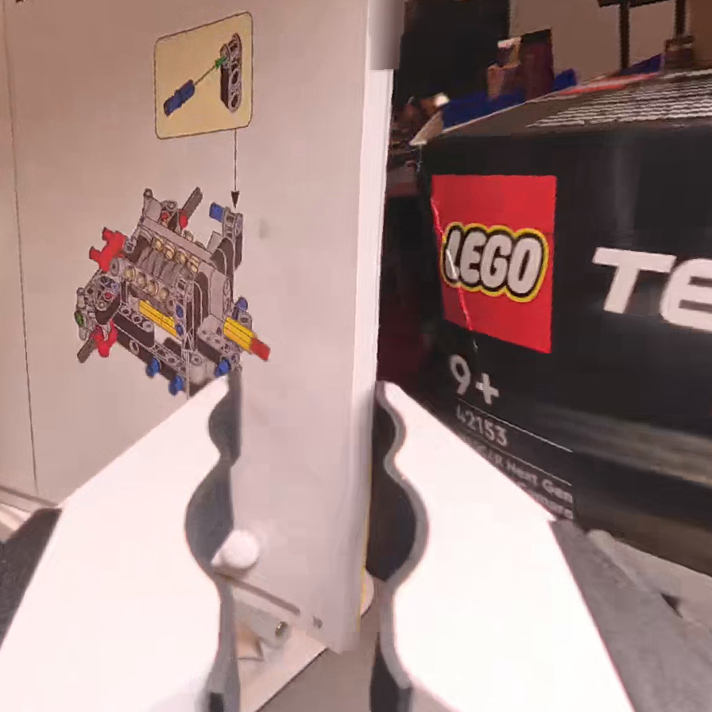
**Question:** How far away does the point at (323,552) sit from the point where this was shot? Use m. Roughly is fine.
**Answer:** 0.14 m

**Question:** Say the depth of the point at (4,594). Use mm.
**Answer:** 73 mm

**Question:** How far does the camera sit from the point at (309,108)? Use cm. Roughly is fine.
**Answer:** 14 cm

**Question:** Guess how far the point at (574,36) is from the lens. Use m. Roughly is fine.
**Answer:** 4.17 m

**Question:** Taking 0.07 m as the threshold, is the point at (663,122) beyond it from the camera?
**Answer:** Yes

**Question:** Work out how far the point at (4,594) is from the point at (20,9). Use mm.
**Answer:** 183 mm

